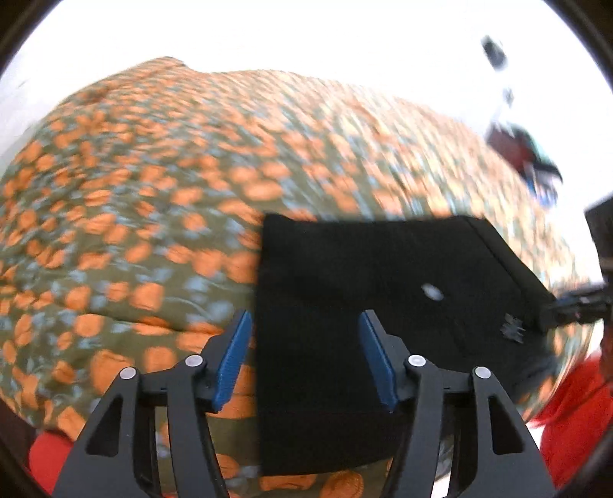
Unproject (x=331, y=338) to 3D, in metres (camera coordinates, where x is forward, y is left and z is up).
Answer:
(0.187, -0.023, -0.071)

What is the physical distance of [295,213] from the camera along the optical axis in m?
0.30

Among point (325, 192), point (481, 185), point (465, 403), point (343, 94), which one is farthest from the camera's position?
point (343, 94)

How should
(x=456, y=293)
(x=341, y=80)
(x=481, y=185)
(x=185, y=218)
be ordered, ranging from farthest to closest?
(x=341, y=80)
(x=481, y=185)
(x=185, y=218)
(x=456, y=293)

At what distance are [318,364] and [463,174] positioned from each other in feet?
1.91

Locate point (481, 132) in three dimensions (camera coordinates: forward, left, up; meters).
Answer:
(1.947, -2.119, 1.437)

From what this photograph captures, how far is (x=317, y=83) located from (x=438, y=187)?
3.378 feet

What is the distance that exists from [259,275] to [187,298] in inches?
2.97

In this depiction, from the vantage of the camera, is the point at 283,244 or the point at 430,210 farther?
the point at 430,210

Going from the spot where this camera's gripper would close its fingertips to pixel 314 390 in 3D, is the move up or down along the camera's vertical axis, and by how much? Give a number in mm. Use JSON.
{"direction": "down", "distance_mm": 69}

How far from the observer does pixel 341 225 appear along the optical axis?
289 millimetres

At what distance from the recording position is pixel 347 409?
14.8 cm

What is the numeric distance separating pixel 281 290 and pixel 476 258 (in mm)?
275

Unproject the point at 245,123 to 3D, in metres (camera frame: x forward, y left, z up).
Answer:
(0.516, 0.147, 0.326)

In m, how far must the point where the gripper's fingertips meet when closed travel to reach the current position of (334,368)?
0.07

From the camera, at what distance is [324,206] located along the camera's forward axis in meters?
0.32

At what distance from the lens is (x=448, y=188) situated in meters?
0.41

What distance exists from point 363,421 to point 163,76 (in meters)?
1.33

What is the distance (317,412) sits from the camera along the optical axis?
0.480 ft

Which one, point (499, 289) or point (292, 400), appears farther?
point (499, 289)

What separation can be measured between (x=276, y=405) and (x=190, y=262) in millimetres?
169

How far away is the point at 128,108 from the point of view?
1.676 feet

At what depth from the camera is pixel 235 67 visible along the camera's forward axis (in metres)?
1.16

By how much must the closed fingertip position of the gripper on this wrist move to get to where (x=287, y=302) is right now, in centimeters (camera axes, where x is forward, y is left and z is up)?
(7.8, 1.4, -1.0)

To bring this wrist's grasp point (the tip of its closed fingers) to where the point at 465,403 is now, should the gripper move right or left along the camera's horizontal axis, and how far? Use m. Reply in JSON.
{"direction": "right", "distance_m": 0.056}

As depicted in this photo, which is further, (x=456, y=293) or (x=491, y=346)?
(x=456, y=293)

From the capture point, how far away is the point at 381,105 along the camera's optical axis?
2.740 feet
